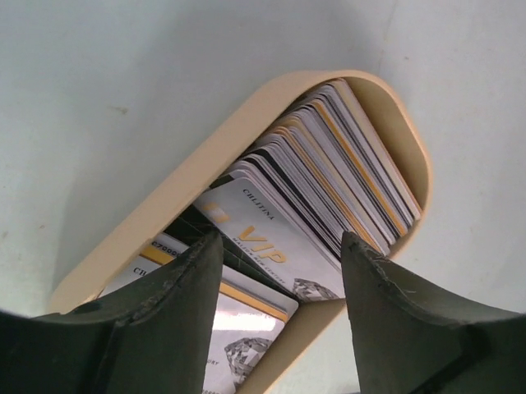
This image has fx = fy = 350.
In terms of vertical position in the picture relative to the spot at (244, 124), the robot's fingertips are further down.
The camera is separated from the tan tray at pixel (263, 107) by 14.2 cm.
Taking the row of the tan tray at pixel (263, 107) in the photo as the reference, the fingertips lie below it.
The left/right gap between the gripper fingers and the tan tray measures 0.7 cm left.
